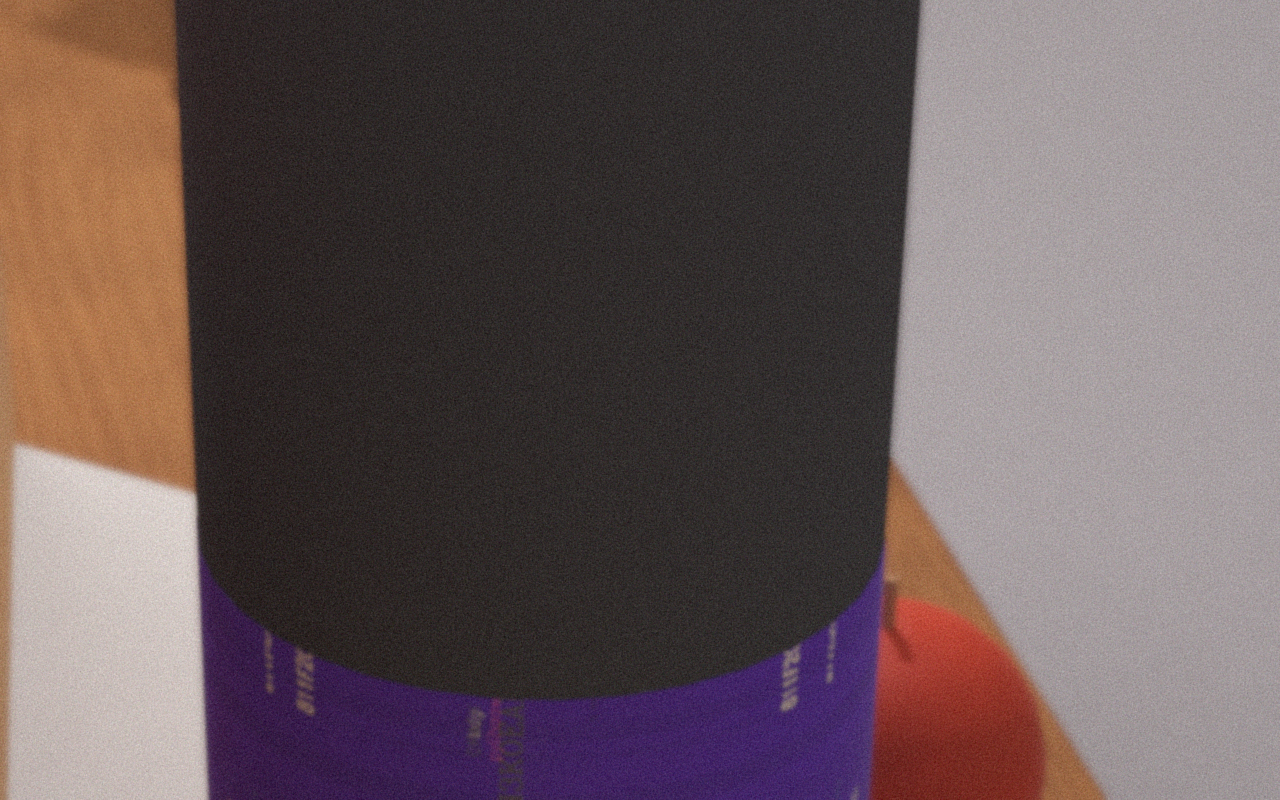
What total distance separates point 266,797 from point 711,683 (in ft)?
0.196

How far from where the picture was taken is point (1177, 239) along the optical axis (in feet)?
8.347

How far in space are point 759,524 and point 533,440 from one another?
31mm

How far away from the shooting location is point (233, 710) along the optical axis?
1.353 ft

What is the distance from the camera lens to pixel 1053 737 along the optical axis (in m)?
0.668

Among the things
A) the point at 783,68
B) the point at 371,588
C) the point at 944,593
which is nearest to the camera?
the point at 783,68

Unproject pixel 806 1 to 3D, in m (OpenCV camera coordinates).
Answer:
(0.018, -0.043, 0.361)

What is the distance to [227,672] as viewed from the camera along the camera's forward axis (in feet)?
1.350

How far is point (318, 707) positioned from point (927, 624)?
218 mm

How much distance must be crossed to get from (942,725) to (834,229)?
0.219m

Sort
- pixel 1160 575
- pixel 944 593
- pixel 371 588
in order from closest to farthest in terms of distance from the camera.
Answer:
pixel 371 588, pixel 944 593, pixel 1160 575

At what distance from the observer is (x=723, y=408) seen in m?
0.375

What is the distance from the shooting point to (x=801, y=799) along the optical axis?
1.350ft

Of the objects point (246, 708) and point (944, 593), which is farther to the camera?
point (944, 593)

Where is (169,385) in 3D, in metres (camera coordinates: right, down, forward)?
(-0.112, -0.003, 0.794)

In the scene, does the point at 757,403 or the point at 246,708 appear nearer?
the point at 757,403

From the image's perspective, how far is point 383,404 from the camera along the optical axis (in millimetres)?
373

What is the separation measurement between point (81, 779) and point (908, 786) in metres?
0.168

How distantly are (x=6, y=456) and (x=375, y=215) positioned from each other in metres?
0.364

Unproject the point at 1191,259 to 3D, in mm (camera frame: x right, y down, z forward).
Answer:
(416, -106, 2513)

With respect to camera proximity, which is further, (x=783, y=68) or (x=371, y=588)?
(x=371, y=588)

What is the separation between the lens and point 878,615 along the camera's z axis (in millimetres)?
423

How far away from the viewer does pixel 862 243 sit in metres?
0.382
